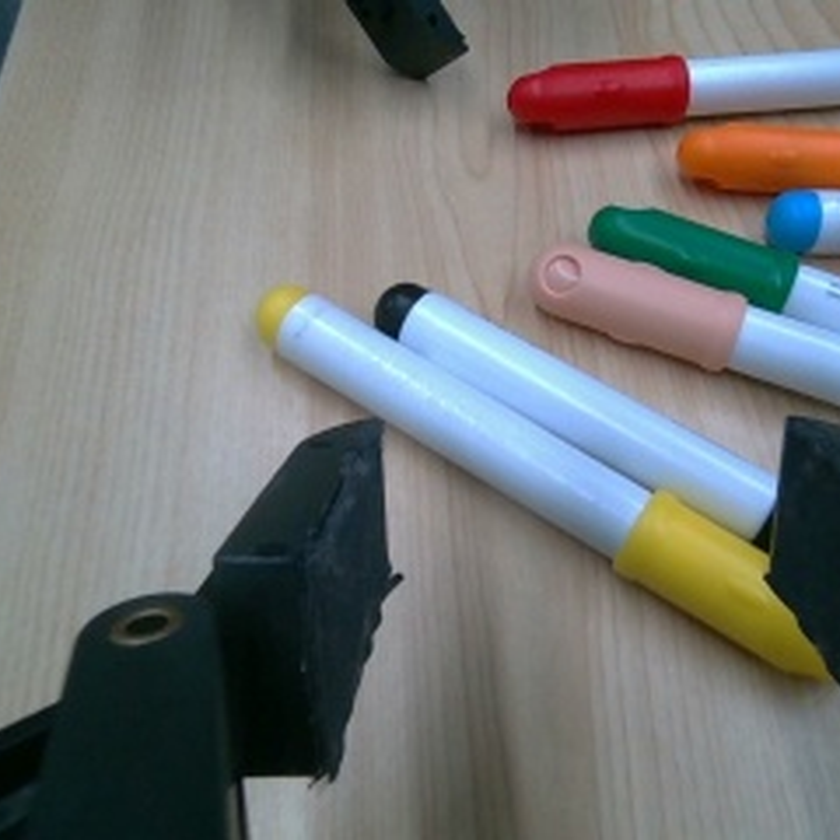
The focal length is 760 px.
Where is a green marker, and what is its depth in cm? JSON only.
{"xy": [705, 253], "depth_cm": 16.9}
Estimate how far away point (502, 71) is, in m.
0.220
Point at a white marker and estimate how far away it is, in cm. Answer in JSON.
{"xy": [659, 453], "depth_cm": 14.5}
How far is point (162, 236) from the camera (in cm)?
18.1
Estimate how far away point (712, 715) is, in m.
0.136
